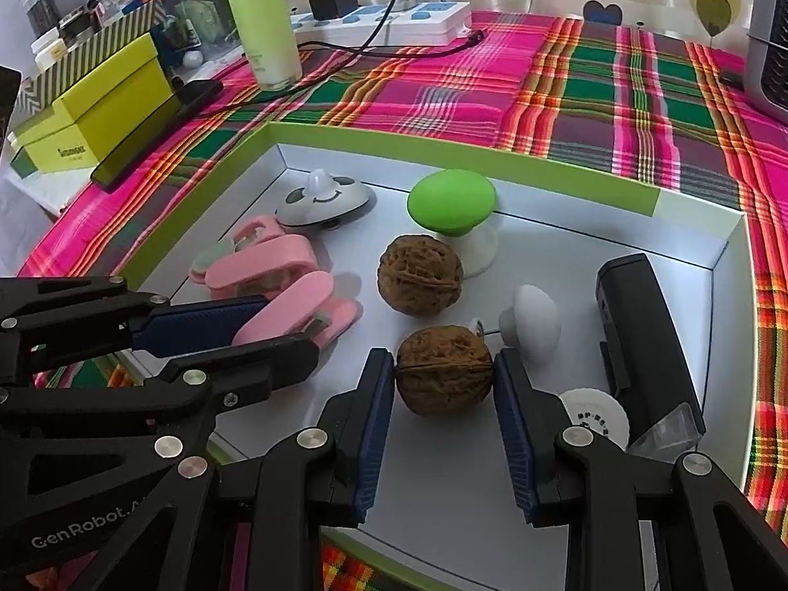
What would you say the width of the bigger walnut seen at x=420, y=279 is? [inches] 1.2
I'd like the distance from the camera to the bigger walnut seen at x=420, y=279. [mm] 134
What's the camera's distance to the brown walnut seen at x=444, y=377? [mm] 109
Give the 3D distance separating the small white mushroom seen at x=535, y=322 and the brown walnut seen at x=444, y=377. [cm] 3.3
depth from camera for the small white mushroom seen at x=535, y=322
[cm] 11.9
